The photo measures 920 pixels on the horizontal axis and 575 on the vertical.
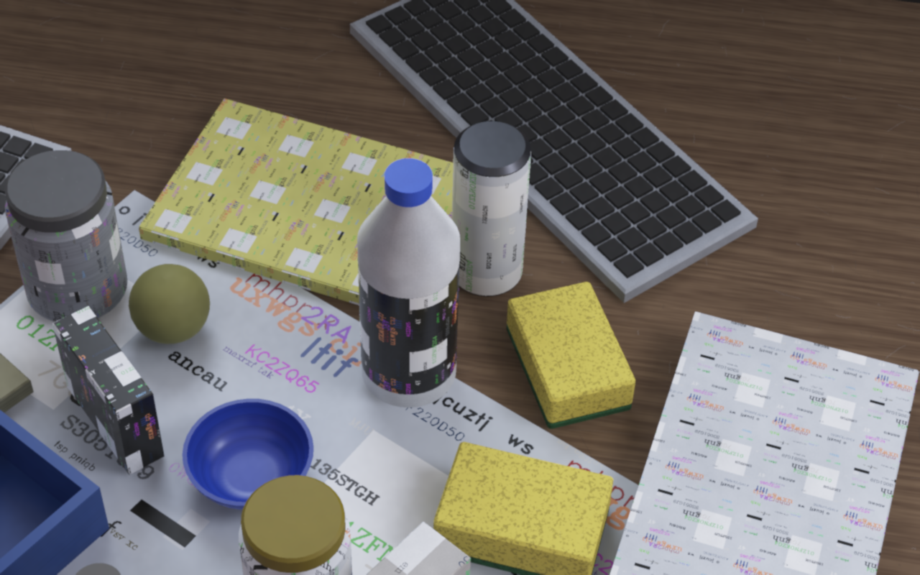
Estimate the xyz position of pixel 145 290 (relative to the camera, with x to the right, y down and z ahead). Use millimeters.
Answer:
(-217, 2, 1244)

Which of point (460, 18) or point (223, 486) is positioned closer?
point (223, 486)

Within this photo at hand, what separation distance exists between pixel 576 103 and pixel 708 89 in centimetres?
11.8

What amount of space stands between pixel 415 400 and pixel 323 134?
0.264 meters

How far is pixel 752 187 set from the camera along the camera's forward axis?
54.89 inches

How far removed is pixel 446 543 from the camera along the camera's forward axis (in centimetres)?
107.9

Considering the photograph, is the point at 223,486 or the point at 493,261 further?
the point at 493,261

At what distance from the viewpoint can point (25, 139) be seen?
138.7 centimetres

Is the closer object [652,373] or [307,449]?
[307,449]

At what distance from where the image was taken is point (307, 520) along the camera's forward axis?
3.500 feet

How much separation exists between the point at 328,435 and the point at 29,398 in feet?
0.692

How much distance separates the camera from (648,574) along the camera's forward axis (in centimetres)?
112.5

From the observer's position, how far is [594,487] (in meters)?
1.163

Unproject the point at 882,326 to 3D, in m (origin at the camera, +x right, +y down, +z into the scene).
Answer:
(0.307, 0.028, 1.306)

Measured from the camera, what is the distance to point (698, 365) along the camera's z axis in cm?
123.4

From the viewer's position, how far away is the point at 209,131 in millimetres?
1401

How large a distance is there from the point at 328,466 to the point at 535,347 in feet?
0.541
